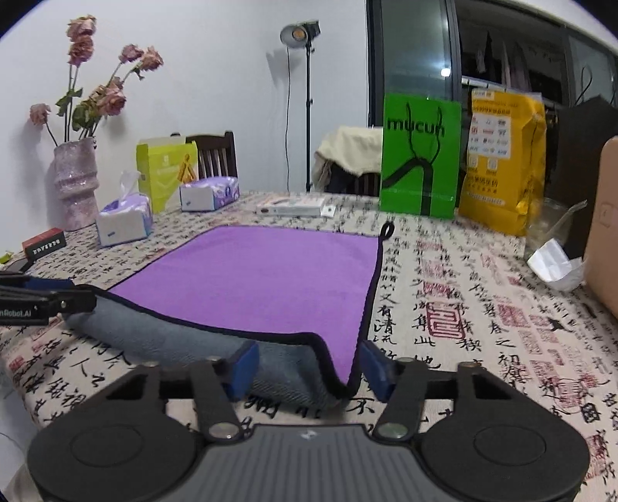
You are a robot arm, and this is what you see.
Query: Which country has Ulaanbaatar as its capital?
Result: Mongolia
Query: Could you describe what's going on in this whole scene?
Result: A purple and grey cloth with dark edging lies on a table covered with a patterned tablecloth, with one edge folded over. Tissue boxes, colourful bags and a vase of flowers sit around it, and a lamp on a stand is by the white wall. Black gripper parts with blue fingertips reach in from the bottom and left.
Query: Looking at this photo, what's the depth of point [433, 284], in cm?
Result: 30.5 centimetres
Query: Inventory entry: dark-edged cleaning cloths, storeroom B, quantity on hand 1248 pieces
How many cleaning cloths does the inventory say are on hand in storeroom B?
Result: The inventory lists 1248 pieces on hand.
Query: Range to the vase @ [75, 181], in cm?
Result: 51.2 centimetres
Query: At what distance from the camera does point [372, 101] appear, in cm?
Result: 174.3 centimetres
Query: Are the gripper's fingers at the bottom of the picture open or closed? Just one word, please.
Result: Open
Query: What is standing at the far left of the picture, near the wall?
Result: A vase of pink flowers
